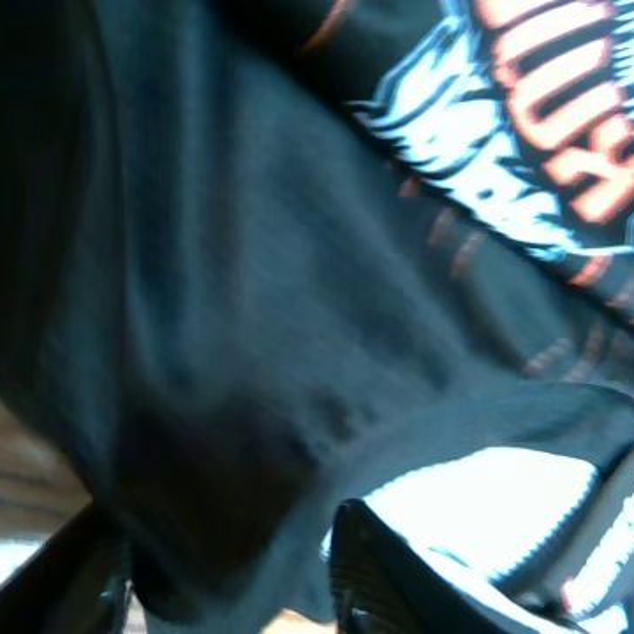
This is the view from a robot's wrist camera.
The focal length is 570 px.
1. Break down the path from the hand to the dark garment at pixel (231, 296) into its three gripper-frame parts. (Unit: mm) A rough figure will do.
right by 0, then up by 35, then forward by 14
